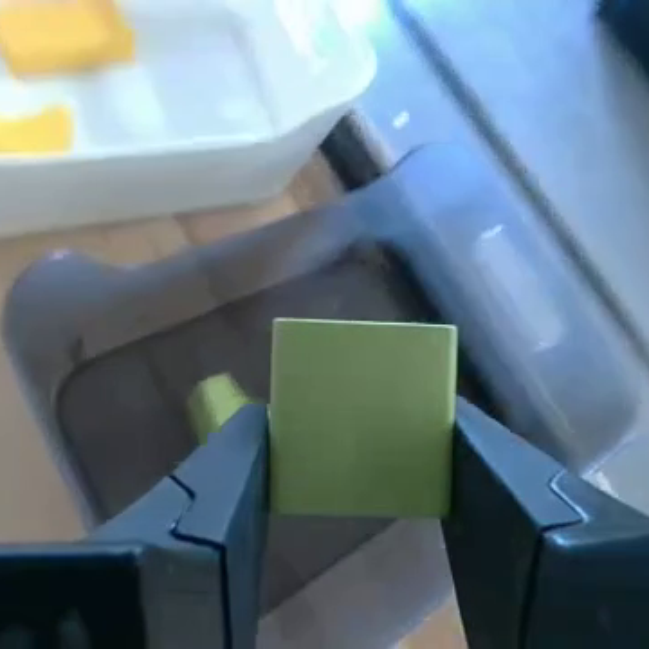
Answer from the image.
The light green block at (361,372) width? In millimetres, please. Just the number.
28

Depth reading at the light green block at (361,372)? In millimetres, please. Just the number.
91

